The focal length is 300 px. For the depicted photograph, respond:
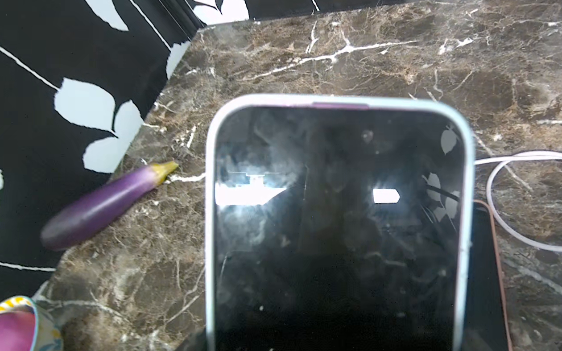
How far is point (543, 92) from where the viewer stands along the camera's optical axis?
0.28 meters

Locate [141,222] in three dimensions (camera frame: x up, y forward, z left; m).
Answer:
(-0.061, 0.459, 0.191)

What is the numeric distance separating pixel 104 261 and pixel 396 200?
47.3 centimetres

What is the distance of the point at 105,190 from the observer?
0.46 metres

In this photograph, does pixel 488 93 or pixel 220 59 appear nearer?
pixel 488 93

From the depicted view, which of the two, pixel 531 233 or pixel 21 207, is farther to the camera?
pixel 21 207

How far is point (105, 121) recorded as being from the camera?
0.57 metres

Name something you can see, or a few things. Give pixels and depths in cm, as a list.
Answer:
- phone (339,230): 8.2 cm

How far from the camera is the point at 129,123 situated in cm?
60.3

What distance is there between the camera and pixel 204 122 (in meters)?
0.50

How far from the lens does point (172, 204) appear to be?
0.45 m

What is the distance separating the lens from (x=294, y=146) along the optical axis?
83mm

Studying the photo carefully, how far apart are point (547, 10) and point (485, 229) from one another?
281mm

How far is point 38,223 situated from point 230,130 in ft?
1.80

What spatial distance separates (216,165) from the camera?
0.09m

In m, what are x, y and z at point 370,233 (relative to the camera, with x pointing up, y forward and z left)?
(-0.015, 0.080, -0.025)

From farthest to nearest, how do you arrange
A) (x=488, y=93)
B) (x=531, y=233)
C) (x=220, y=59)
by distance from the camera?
(x=220, y=59)
(x=488, y=93)
(x=531, y=233)

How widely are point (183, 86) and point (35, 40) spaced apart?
0.20 metres
